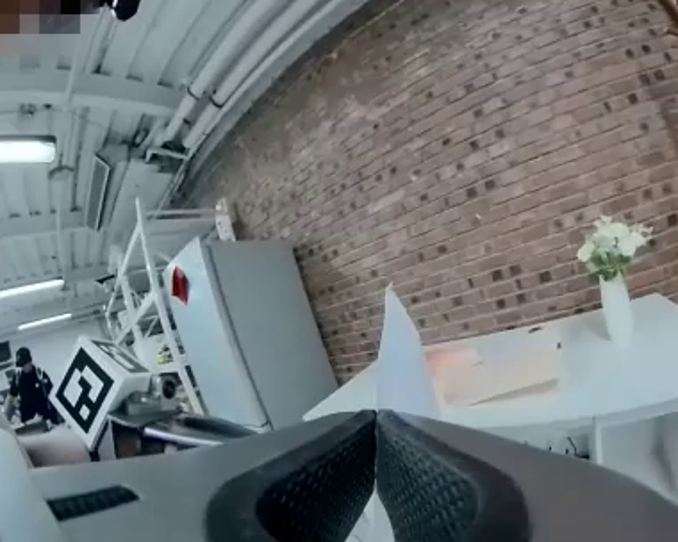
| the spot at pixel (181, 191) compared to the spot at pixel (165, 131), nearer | the spot at pixel (165, 131) |
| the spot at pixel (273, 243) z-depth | 4.9 ft |
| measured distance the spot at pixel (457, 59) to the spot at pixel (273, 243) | 4.2 ft |
